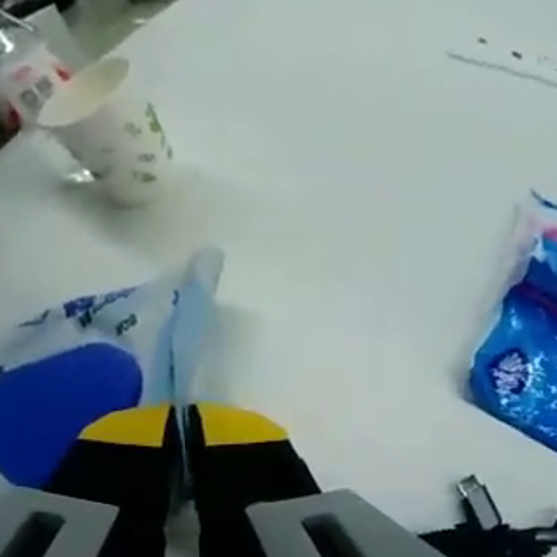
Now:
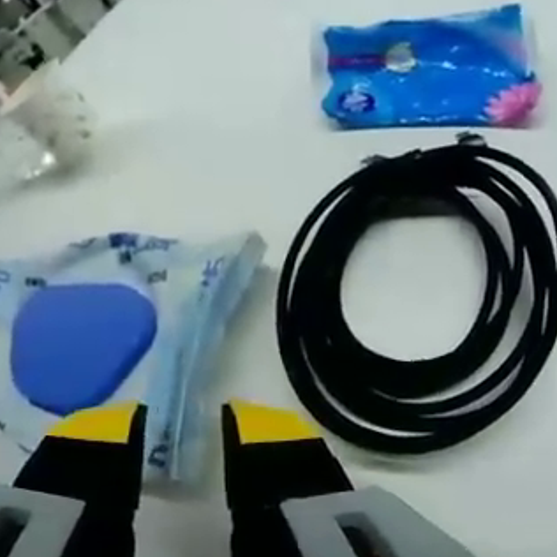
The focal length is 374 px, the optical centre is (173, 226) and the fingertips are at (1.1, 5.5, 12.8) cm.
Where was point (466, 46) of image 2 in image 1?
out of view
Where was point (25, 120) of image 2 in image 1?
[71, 144]
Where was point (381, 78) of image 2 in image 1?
[555, 351]
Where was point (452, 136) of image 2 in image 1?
[555, 503]
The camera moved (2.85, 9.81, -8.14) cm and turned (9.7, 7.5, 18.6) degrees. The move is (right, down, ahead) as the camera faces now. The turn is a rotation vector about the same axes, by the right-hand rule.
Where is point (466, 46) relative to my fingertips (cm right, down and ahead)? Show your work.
Match in image 1: out of view, so can't triangulate
Estimated depth ~ 14.3 cm
Right of the camera ~ 16.5 cm
Down from the camera ~ -10.1 cm
Offset = (right, down, depth) - fingertips = (16.5, -10.1, 14.3) - (1.1, 5.5, 12.8) = (15.4, -15.6, 1.5) cm
Between the fingers? no
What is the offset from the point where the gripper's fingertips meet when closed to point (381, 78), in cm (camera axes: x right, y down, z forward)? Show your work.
Match in image 1: (555, 351)
Lens distortion: too large to triangulate
Estimated depth ~ 17.7 cm
Right of the camera ~ 11.9 cm
Down from the camera ~ -8.4 cm
Offset = (right, down, depth) - fingertips = (11.9, -8.4, 17.7) - (1.1, 5.5, 12.8) = (10.8, -13.9, 4.9) cm
Between the fingers? no
